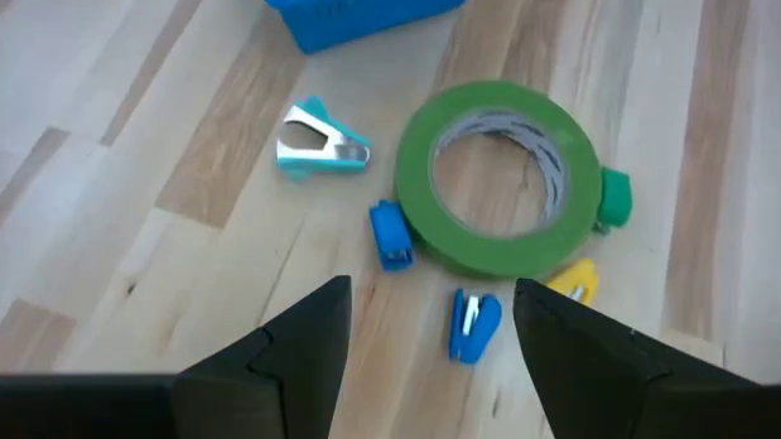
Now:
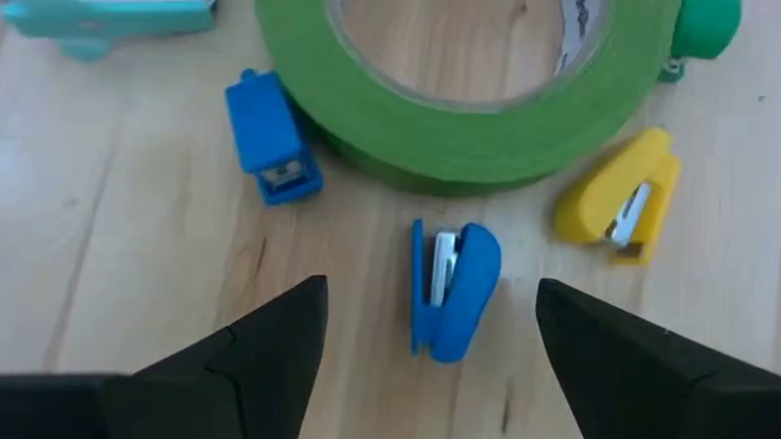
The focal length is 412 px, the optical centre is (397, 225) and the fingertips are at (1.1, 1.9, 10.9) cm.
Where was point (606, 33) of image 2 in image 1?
[567, 203]
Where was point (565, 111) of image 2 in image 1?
[540, 244]
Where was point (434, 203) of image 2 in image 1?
[468, 282]
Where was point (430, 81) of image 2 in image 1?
[472, 219]
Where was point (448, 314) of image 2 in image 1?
[471, 340]
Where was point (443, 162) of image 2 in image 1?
[476, 259]
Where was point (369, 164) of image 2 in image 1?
[437, 255]
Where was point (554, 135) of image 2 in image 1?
[534, 255]
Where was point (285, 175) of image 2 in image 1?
[396, 256]
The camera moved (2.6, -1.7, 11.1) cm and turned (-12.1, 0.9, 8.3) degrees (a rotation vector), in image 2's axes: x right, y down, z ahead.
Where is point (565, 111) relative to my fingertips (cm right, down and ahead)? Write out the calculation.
Match in image 1: (540, 244)
Lens distortion: small
Corrected for the turn = (540, 244) rotated by (12.1, -0.9, -8.3) degrees = (530, 136)
Parallax in x = 530 - 565 = -35 px
Pixels from centre = 530 - 397 = 133 px
Depth = (focal length · move right - pixels from centre · move ahead) / parallax = (412 · 2.6 - 133 · 11.1) / (-35) = (1071.2 - 1476.3) / (-35) = -405.1 / (-35) = 11.6 cm
Right of the camera = (x - centre x) · depth / focal length = (565 - 397) · 11.6 / 412 = 4.7 cm
Down from the camera = (y - centre y) · depth / focal length = (111 - 225) · 11.6 / 412 = -3.2 cm
Offset = (right, down, depth) - fingertips = (4.7, -3.2, 11.6) - (1.1, 1.9, 10.9) = (3.6, -5.1, 0.7) cm
Is that point where the fingertips would close? no
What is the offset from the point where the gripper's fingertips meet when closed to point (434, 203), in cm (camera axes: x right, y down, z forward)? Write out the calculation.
Match in image 1: (468, 282)
Lens distortion: small
Corrected for the turn = (468, 282) rotated by (12.1, -0.9, -8.3) degrees = (462, 185)
Parallax in x = 462 - 434 = 28 px
Pixels from centre = 462 - 397 = 65 px
Depth = (focal length · move right - pixels from centre · move ahead) / parallax = (412 · 2.6 - 65 · 11.1) / 28 = (1071.2 - 721.5) / 28 = 349.7 / 28 = 12.5 cm
Right of the camera = (x - centre x) · depth / focal length = (434 - 397) · 12.5 / 412 = 1.1 cm
Down from the camera = (y - centre y) · depth / focal length = (203 - 225) · 12.5 / 412 = -0.7 cm
Offset = (right, down, depth) - fingertips = (1.1, -0.7, 12.5) - (1.1, 1.9, 10.9) = (0.0, -2.6, 1.6) cm
Is that point where the fingertips would close? no
